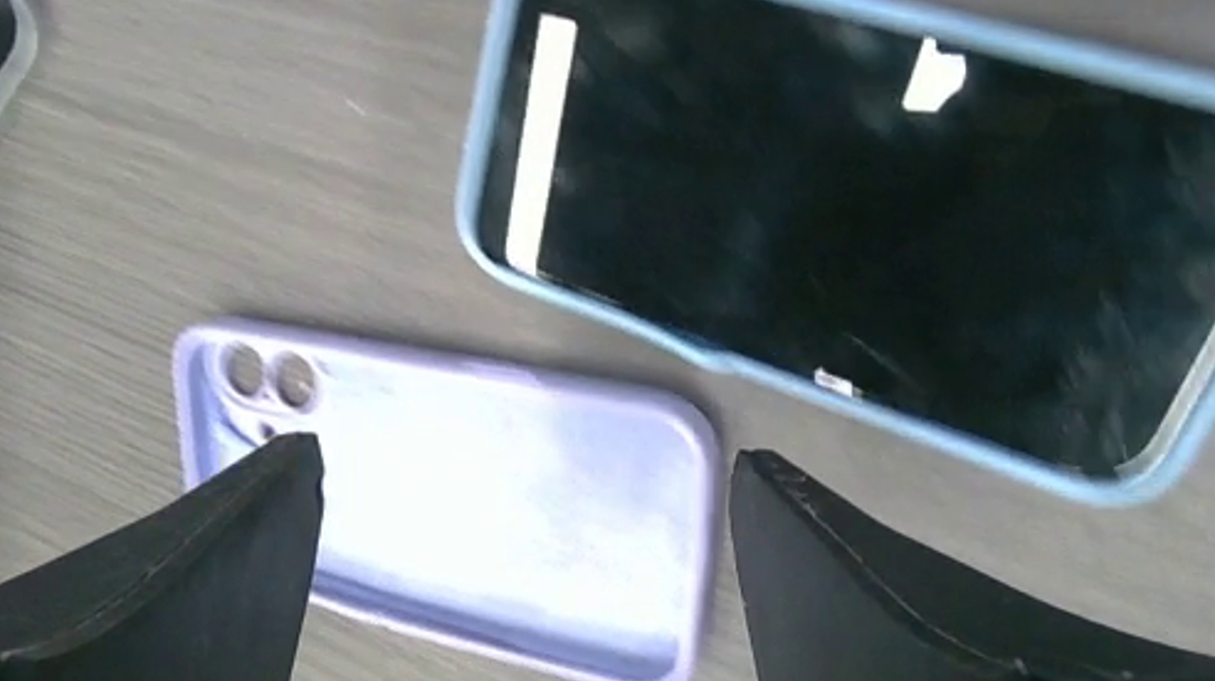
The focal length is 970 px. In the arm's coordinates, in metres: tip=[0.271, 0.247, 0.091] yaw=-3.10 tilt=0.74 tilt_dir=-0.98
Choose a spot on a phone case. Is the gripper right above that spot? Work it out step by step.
Phone case: pixel (1119, 70)
Where the gripper would land: (675, 354)
Offset right in the picture ≈ 0.078 m
Offset up in the picture ≈ 0.062 m
Picture right, in the arm's axes = (cos(yaw), sin(yaw)) = (cos(-3.10), sin(-3.10)) = (-0.999, -0.042)
Picture up, in the arm's axes = (-sin(yaw), cos(yaw)) = (0.042, -0.999)
Move = offset right × picture right + offset up × picture up = 0.078 × (-0.999, -0.042) + 0.062 × (0.042, -0.999) = (-0.075, -0.065) m
Target = tip + move = (0.271, 0.247) + (-0.075, -0.065) = (0.196, 0.182) m
Distance to move = √((-0.075)² + (-0.065)²) = 0.099 m
Lined up (within 0.02 m)? 0.099 ≥ 0.02, so no
